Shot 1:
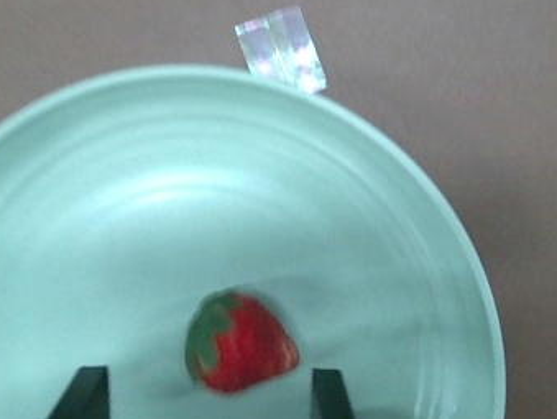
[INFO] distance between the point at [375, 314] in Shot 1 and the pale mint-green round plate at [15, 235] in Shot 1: 12.5 cm.
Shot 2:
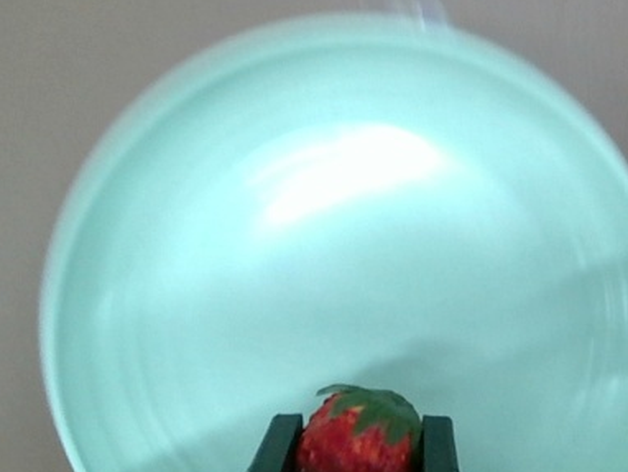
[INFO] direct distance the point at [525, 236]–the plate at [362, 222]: 5.5 cm.
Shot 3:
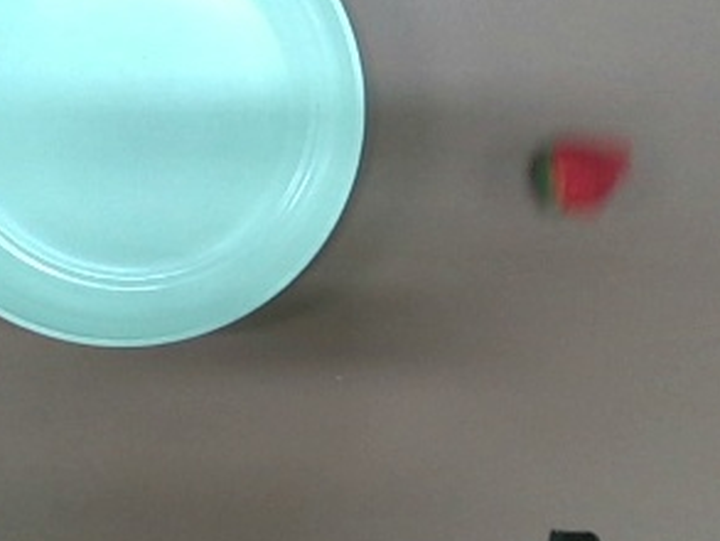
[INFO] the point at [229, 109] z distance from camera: 39.0 cm.
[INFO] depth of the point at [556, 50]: 39.4 cm.
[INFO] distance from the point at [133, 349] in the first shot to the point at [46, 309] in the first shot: 3.3 cm.
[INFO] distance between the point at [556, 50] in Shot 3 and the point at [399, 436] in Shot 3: 18.7 cm.
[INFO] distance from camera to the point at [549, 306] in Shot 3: 43.0 cm.
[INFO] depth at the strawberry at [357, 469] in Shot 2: 14.4 cm.
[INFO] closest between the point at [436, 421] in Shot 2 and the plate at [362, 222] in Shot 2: The point at [436, 421] in Shot 2.
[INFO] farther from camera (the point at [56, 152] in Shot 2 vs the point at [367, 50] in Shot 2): The point at [56, 152] in Shot 2.
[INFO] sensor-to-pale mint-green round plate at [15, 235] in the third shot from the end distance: 21.5 cm.
